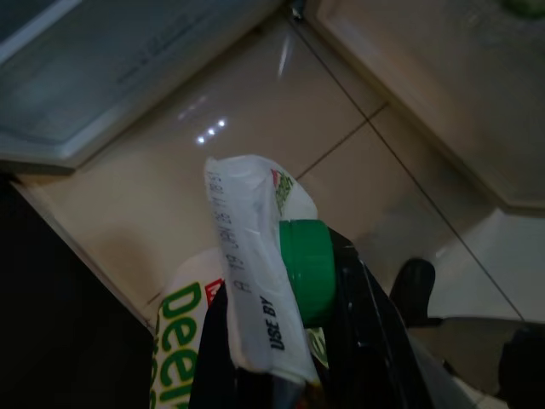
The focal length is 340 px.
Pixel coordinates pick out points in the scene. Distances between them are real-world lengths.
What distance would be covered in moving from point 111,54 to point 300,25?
1.137 feet

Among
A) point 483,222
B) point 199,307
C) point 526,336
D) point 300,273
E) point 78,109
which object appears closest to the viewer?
point 300,273

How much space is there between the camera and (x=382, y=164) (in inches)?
25.28

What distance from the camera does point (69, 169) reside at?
56.5 cm

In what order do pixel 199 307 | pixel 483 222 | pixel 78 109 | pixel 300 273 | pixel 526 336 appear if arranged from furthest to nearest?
pixel 483 222 → pixel 78 109 → pixel 526 336 → pixel 199 307 → pixel 300 273

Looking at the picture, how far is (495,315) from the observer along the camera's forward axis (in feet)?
2.135

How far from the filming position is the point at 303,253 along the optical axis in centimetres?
7.5

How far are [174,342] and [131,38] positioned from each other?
0.413 meters

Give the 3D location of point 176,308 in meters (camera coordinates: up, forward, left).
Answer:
(-0.037, 0.124, 0.036)

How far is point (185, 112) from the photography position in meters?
0.605

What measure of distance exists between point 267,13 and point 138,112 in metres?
0.269

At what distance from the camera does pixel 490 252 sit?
0.649 m

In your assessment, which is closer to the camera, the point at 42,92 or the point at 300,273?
the point at 300,273

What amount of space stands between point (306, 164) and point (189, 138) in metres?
0.218

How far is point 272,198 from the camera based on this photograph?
0.086 meters

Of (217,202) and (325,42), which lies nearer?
(217,202)

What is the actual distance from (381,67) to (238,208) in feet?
1.824

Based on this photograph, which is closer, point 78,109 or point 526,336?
point 526,336

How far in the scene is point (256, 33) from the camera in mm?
603

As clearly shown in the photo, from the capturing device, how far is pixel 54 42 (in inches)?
13.12

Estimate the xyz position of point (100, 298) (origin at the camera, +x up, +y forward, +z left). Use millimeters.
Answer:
(-159, 579, 299)

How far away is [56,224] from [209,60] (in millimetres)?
385

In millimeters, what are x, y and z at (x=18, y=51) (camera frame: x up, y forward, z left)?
(145, 314, 241)
